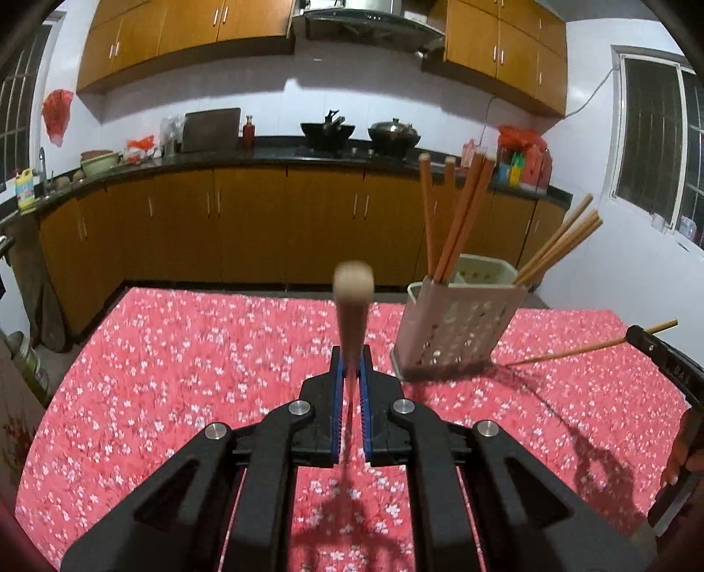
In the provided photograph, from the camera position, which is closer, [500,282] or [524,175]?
[500,282]

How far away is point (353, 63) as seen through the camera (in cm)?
136.4

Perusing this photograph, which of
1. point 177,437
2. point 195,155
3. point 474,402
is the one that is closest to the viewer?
point 177,437

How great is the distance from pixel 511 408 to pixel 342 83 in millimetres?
1908

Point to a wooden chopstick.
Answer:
(352, 308)

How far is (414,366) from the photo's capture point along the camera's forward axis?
30.2 centimetres

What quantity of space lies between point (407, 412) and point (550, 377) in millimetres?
400

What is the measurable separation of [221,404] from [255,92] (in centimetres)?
186.9

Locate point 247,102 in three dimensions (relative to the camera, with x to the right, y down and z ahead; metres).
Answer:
(-0.685, -1.217, 1.407)

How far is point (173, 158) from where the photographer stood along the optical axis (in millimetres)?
1254

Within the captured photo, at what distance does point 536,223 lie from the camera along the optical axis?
4.969ft

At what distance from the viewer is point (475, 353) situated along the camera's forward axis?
30.8 centimetres

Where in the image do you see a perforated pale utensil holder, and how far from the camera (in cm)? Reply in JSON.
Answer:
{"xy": [456, 328], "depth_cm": 27.3}

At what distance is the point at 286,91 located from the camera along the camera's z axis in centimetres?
141.3

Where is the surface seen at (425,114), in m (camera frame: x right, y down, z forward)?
(0.525, -1.214, 1.597)

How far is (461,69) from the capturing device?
3.926 feet

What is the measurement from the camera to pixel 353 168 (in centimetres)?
124.0

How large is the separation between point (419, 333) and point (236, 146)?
1784 mm

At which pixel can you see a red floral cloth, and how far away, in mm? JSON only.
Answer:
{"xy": [176, 374], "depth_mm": 266}

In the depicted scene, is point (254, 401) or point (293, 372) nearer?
point (254, 401)
